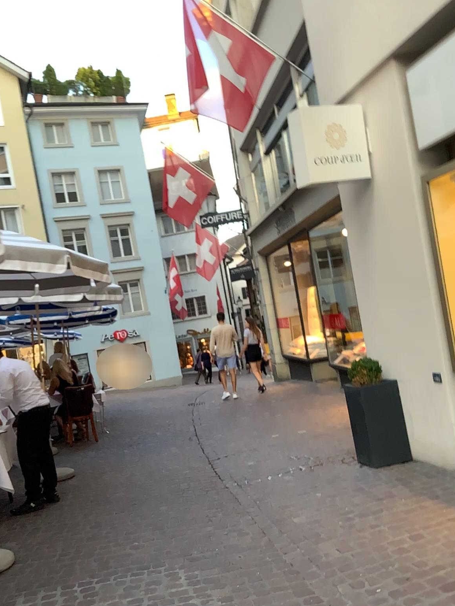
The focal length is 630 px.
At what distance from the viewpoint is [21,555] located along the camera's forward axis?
4373 mm

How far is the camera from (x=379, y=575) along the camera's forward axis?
3245 mm

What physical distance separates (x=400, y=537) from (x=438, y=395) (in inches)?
52.9

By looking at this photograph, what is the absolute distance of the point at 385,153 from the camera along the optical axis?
5.05 metres

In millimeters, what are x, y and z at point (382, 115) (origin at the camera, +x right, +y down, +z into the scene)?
(1222, -1482, 5051)

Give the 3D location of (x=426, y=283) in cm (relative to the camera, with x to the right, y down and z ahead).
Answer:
(145, -14, 464)

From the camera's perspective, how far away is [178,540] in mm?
4225

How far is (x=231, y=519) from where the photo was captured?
14.8ft

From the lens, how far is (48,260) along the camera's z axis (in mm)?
3784

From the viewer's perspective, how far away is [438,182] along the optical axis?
466 cm

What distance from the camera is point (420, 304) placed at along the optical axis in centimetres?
475

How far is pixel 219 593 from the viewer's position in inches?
130

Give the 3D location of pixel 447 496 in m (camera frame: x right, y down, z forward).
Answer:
(1.48, 1.31, 4.26)
